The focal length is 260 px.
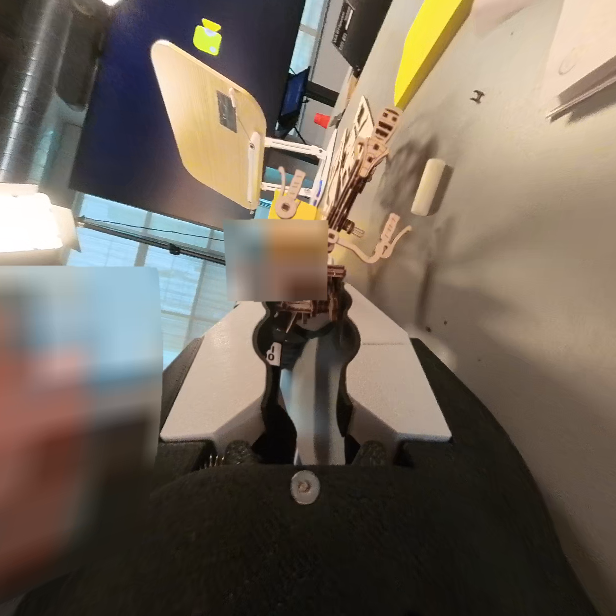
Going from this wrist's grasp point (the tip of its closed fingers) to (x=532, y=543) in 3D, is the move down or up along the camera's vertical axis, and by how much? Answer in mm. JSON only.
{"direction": "down", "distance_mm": 55}

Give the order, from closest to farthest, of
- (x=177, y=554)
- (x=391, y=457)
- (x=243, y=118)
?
(x=177, y=554), (x=391, y=457), (x=243, y=118)

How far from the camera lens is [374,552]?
4.2 centimetres

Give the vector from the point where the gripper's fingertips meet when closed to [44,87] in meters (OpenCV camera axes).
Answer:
(-2.027, -1.679, 1.832)

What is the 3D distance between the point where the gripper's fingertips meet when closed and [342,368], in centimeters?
9.5

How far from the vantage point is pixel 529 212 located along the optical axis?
0.281 ft

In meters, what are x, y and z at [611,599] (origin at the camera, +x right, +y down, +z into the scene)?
(0.060, 0.057, 0.051)

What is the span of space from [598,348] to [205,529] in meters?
0.093

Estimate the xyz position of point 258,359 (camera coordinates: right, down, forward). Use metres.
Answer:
(-0.016, 0.017, 0.085)

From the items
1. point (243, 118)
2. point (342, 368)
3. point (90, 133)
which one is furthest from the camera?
point (90, 133)

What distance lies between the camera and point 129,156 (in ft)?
4.657

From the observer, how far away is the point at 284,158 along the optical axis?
98.45 inches

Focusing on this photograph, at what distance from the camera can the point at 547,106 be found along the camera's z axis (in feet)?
0.274

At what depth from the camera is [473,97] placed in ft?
0.422

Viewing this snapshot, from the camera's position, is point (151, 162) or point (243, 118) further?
point (151, 162)

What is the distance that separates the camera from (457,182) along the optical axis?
0.125 meters

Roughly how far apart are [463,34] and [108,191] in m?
1.793

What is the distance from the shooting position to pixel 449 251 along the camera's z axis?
120 millimetres

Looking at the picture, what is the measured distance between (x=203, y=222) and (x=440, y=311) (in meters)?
1.624

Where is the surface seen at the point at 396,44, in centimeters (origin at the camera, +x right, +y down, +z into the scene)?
(9.6, -28.4, 27.8)

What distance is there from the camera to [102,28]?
134.8cm

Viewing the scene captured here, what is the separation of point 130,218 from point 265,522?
3.488 m

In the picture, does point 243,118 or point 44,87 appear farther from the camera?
point 44,87

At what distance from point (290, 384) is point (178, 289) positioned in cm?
284.8

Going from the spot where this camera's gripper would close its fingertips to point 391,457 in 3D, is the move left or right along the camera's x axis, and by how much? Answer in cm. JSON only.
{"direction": "right", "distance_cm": 2.2}

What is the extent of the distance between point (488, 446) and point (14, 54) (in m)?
3.423

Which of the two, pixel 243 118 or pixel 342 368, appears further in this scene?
pixel 243 118
